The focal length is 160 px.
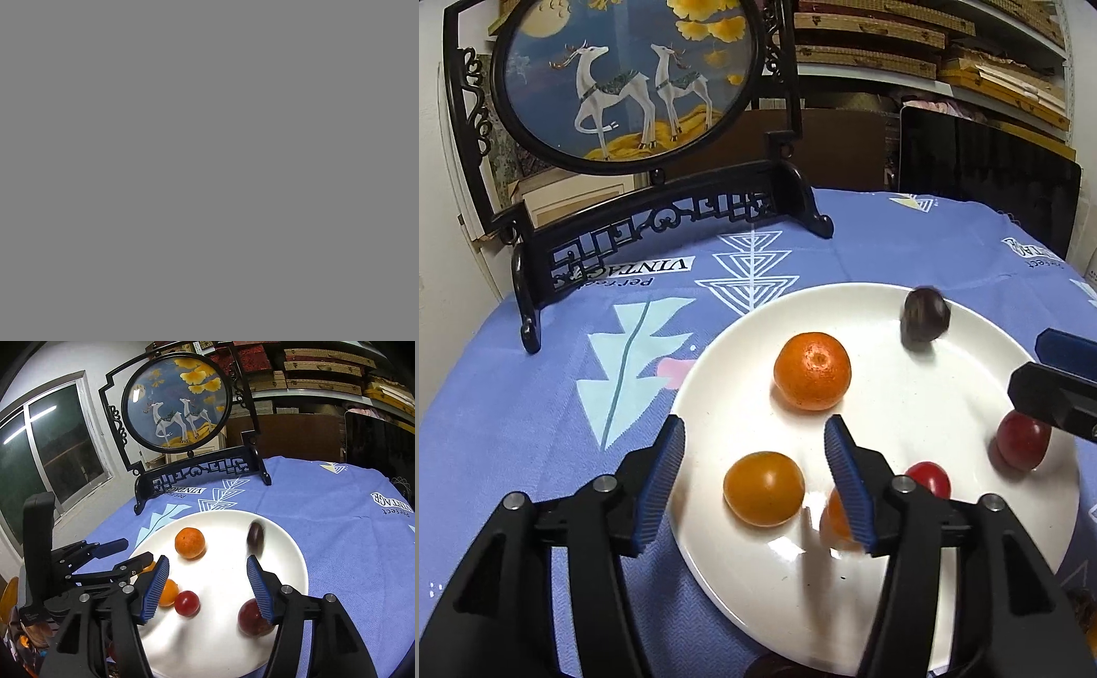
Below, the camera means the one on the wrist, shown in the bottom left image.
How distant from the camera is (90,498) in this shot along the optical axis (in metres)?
1.003

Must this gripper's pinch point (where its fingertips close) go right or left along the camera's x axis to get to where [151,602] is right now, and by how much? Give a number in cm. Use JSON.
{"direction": "left", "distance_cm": 3.3}

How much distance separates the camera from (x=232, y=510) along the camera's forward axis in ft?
0.872

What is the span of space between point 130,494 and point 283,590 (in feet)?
4.784

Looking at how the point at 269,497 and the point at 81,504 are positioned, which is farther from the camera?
the point at 81,504

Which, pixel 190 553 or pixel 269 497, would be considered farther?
pixel 269 497

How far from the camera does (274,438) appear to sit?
0.918 m

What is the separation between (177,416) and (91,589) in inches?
16.45

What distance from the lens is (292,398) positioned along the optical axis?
0.734 meters

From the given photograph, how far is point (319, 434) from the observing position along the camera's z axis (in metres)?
0.725

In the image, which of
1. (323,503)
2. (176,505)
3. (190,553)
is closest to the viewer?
(190,553)

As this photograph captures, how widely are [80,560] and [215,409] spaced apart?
42.4 cm

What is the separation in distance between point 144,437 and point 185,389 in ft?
0.579

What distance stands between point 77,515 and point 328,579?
139.9 centimetres

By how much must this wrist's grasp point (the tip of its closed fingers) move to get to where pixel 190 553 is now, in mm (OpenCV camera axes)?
(-27, 15, 95)

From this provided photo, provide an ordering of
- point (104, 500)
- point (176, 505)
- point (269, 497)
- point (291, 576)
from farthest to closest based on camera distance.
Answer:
point (104, 500)
point (176, 505)
point (269, 497)
point (291, 576)

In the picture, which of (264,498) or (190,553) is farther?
(264,498)

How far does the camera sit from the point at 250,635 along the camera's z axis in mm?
121

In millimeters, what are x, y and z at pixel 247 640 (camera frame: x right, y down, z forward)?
(40, 128, 126)

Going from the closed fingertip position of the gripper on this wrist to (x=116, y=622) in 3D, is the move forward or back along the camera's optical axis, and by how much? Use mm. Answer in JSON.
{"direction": "back", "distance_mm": 80}

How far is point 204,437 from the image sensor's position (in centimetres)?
39.0

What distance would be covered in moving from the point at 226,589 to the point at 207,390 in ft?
1.424

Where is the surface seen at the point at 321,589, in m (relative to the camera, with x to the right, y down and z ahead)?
(0.141, 0.090, 0.148)

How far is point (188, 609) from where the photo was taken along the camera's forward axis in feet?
0.510

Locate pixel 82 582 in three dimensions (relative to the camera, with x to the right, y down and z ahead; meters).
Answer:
(-0.116, 0.060, 0.104)

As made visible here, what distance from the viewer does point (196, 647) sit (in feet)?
0.434

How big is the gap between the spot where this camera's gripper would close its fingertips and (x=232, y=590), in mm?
83
